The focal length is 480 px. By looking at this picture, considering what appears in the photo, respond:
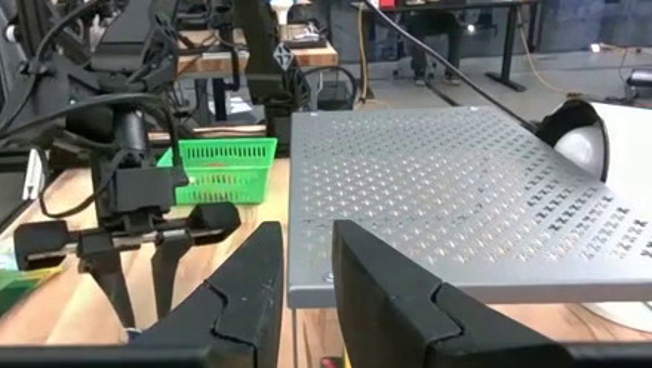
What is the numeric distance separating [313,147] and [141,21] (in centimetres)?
19.9

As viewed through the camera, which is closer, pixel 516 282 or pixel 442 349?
pixel 442 349

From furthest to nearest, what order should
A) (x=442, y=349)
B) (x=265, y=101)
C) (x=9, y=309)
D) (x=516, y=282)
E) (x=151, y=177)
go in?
(x=265, y=101)
(x=9, y=309)
(x=151, y=177)
(x=516, y=282)
(x=442, y=349)

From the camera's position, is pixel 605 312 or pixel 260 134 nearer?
pixel 605 312

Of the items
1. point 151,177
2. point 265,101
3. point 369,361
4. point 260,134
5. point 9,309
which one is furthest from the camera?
point 260,134

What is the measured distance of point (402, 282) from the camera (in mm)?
78

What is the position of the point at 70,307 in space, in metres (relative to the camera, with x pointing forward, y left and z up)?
(0.429, 0.238, -0.116)

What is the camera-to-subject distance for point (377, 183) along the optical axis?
35.9 centimetres

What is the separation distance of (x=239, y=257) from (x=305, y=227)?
213 mm

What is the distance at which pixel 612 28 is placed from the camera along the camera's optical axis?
4123 millimetres

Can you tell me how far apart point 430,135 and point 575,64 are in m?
4.492

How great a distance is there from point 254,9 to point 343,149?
316 millimetres

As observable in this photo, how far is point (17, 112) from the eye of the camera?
1.112 ft

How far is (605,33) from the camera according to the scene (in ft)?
13.604

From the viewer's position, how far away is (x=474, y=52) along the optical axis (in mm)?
4267

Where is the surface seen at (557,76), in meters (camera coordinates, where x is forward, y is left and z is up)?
(4.083, -1.846, 0.868)

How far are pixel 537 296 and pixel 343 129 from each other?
265 mm

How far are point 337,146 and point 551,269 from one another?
21.6 cm

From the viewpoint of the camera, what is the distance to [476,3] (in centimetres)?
369.9

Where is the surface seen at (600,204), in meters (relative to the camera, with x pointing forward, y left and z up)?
(0.324, -0.171, -0.012)

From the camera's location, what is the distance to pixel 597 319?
0.433 meters

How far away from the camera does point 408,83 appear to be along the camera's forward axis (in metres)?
4.089
